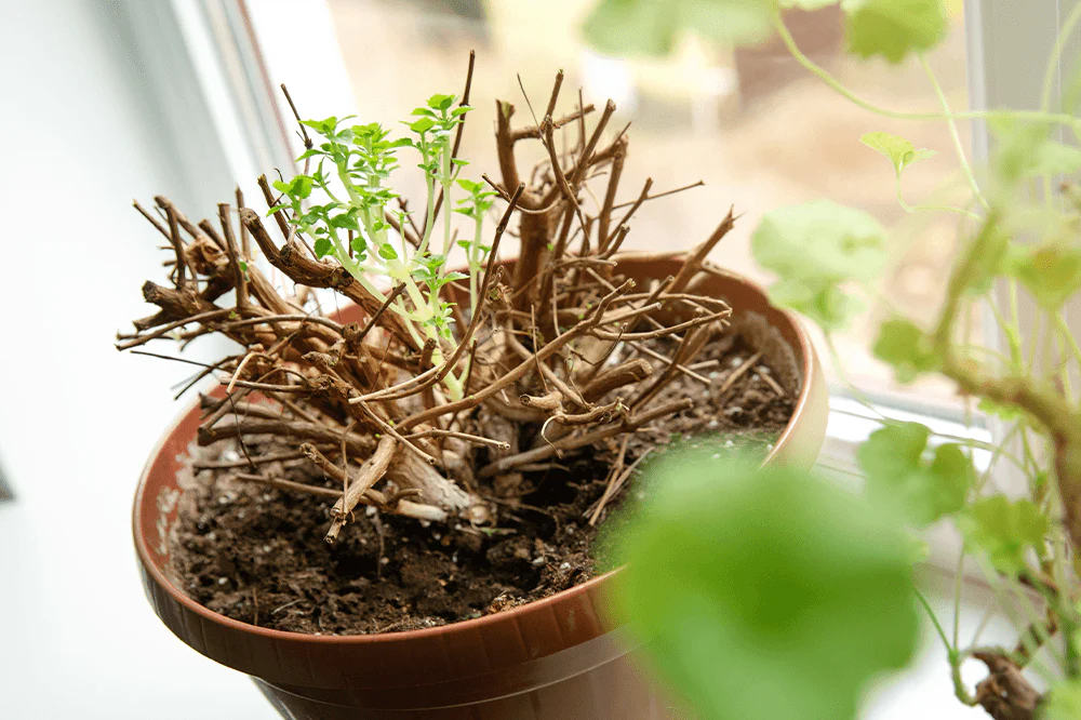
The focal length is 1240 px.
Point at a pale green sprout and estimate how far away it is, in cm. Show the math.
Position in the image: (370, 205)
Edges: (346, 119), (461, 396)
Span in pixels = √((461 − 346)² + (396 − 119)²) = 300 px
Physical span ≈ 9.2 cm
Depth = focal length × physical span / span in pixels = 1240 × 9.2 / 300 = 38.0 cm
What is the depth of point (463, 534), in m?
0.434
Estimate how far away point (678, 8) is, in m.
0.258
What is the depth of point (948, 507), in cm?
27.9
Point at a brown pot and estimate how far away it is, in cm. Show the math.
Position in the image: (458, 653)
Edges: (204, 653), (810, 464)
Span in pixels = √((810 − 204)² + (653 − 464)²) = 635 px
Physical span ≈ 18.9 cm
Depth = focal length × physical span / span in pixels = 1240 × 18.9 / 635 = 36.9 cm
